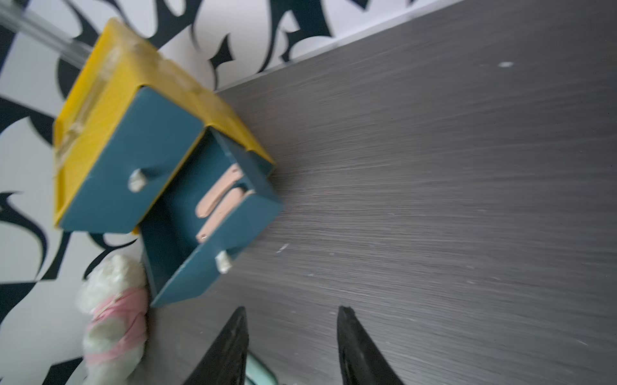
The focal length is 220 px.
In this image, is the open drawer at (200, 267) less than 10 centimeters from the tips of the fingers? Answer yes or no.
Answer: no
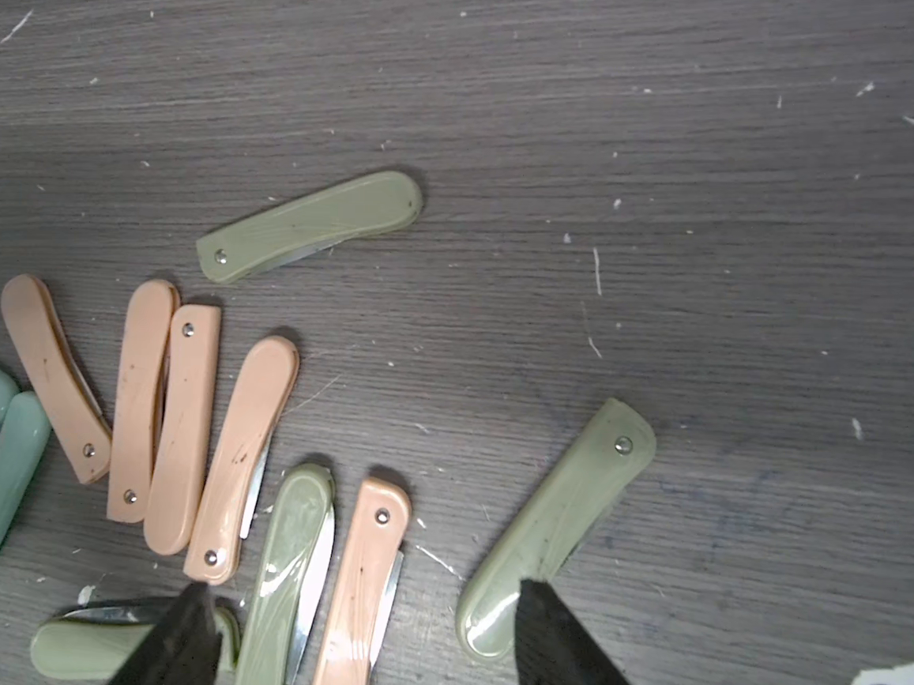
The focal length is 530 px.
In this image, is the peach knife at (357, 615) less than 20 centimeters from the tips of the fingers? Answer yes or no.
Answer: yes
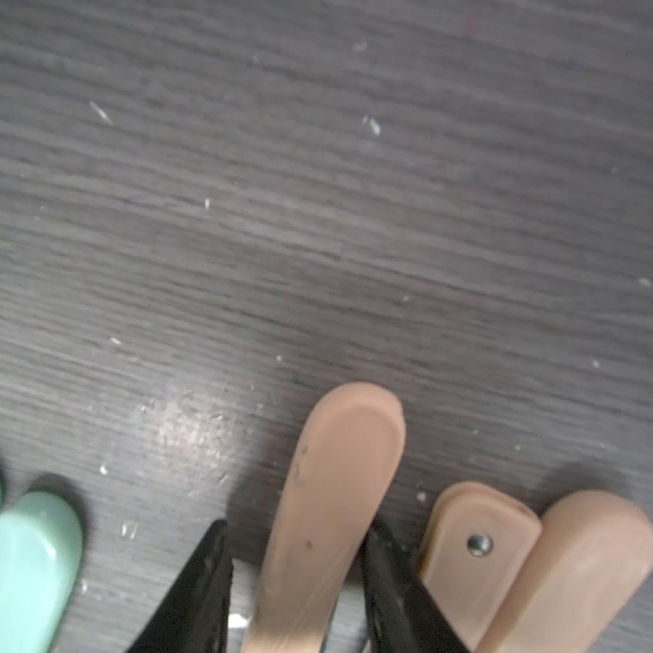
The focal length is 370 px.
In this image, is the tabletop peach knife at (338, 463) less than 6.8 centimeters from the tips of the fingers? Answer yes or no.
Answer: yes
